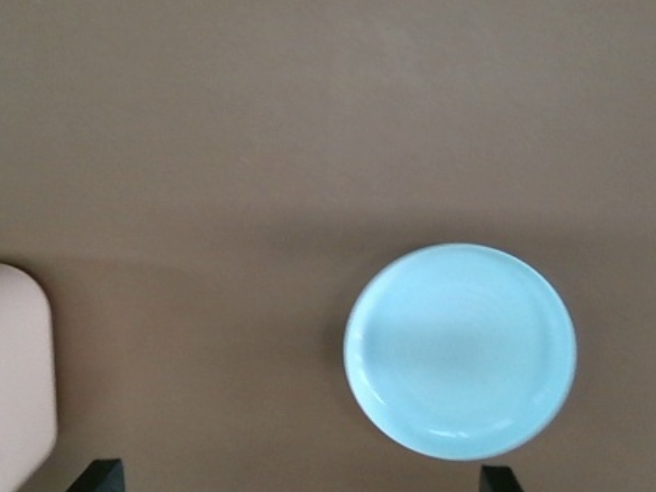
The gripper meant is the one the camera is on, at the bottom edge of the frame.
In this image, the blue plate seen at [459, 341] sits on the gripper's right.
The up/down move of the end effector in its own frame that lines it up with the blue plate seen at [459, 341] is 4.9 cm down.
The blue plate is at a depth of 50.7 cm.
